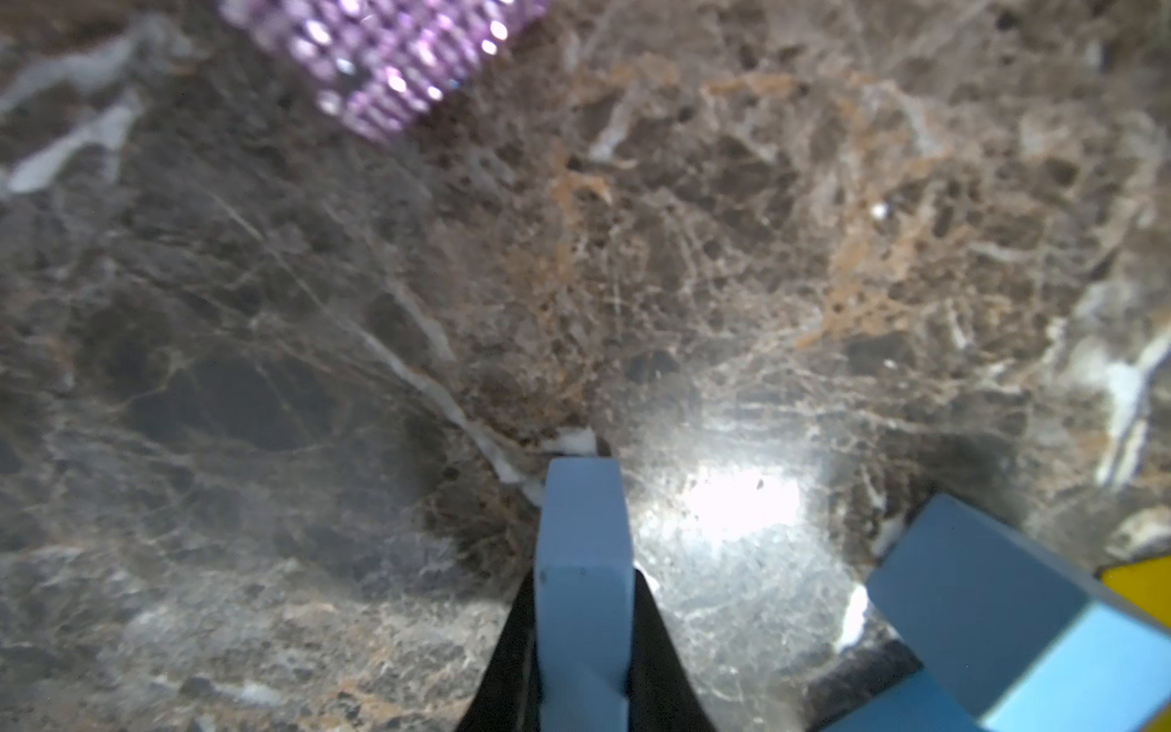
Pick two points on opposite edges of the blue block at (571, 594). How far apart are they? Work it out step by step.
True span: about 1.6 cm
Edges: (534, 594), (634, 594)
Span in the image = 634 - 534 = 100 px
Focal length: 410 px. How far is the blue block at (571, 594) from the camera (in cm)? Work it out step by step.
Distance from the camera = focal length * true span / span in the image = 410 * 1.6 / 100 = 6.6 cm
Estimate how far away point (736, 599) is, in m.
0.099
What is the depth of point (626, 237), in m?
0.075
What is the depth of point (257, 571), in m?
0.090
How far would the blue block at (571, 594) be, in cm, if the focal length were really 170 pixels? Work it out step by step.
Distance from the camera = focal length * true span / span in the image = 170 * 1.6 / 100 = 2.7 cm
